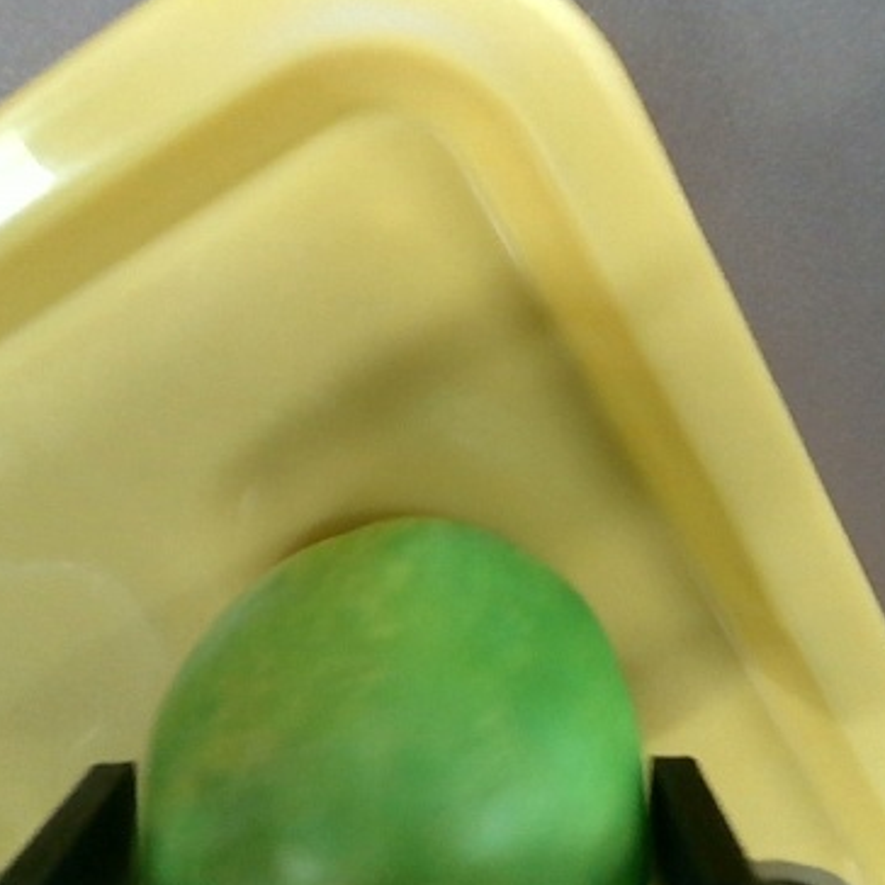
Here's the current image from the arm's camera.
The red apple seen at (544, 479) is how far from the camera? I can't answer that: there isn't a red apple in the photo.
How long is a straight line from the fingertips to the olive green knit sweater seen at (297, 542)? I don't see an olive green knit sweater.
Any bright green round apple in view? Yes.
